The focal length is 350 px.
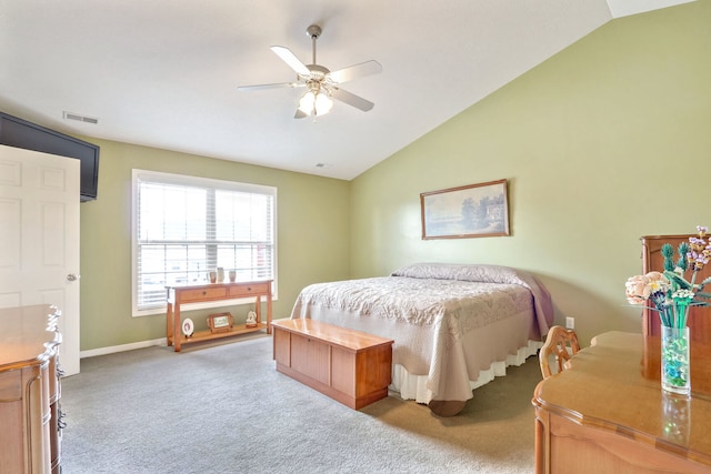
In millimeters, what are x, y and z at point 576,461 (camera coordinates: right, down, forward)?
(562, 572, 888)

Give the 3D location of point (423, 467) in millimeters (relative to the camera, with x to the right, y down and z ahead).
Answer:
(373, 1261, 1901)

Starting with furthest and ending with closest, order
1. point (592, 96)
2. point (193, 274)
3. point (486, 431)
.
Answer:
1. point (193, 274)
2. point (592, 96)
3. point (486, 431)

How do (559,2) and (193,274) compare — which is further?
(193,274)

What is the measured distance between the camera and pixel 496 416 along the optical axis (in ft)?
8.05

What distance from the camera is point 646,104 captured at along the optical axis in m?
3.29

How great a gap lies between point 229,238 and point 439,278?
9.72 ft

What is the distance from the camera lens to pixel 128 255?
4152mm

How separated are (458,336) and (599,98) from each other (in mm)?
2967

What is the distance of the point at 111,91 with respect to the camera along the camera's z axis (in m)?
3.20

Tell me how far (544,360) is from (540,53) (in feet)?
12.0

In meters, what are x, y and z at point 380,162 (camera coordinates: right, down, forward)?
(0.42, -1.24, 5.79)

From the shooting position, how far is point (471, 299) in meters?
2.84

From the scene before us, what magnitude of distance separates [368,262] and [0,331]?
4839 millimetres

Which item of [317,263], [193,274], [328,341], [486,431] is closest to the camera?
[486,431]

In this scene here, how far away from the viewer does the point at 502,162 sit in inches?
169

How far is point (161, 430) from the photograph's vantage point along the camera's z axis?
2.32 m

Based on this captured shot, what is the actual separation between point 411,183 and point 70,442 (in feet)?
15.1

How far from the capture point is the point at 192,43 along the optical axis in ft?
9.20

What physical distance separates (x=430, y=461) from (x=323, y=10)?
3145 millimetres

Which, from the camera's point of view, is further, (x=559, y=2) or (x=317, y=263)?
(x=317, y=263)

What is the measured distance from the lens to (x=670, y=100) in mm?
3176

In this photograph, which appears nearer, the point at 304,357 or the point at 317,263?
the point at 304,357
